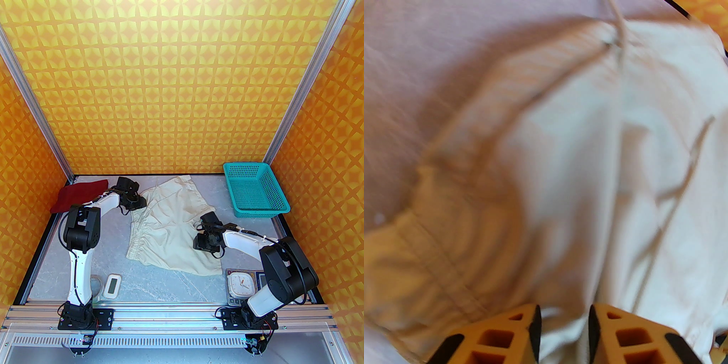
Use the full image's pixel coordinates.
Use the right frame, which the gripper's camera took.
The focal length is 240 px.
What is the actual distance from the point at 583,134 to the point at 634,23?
99 millimetres

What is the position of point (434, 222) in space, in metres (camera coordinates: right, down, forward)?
(-0.043, 0.015, 0.084)

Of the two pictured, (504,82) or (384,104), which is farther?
(504,82)

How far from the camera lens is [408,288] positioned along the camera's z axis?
0.076 meters

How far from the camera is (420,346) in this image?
7.4cm

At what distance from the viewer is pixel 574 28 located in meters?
0.115

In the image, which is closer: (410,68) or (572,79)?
(410,68)

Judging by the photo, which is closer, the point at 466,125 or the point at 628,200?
the point at 466,125

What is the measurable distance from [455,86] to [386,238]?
2.67 inches

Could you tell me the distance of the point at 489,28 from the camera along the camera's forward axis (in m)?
0.094

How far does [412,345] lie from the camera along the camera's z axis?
73 millimetres

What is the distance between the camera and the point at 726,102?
16.3cm

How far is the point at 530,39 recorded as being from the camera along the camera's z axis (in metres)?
0.105

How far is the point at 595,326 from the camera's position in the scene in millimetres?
70

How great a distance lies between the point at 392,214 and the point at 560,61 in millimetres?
102

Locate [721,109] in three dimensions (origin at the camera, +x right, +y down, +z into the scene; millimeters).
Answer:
(156, -68, 161)

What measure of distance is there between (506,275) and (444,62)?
94 mm

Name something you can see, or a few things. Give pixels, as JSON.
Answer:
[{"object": "shorts", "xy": [580, 160]}]
